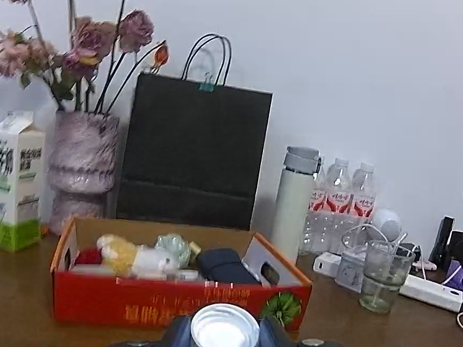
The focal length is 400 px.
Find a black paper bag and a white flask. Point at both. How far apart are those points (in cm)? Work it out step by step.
Black paper bag: pixel (194, 151), depth ≈ 72.8 cm
White flask: pixel (295, 200), depth ≈ 73.9 cm
Gap across the image ≈ 20.7 cm
Depth gap = 73.9 - 72.8 = 1.1 cm
Distance = √(gap across the image² + depth gap²) = √(20.7² + 1.1²) = 20.7 cm
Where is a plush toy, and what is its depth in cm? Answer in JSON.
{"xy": [135, 259], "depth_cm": 57.6}
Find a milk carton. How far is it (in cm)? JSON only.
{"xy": [14, 190], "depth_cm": 58.9}
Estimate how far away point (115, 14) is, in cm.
72.7
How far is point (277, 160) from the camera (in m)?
0.87
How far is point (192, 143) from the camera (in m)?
0.72
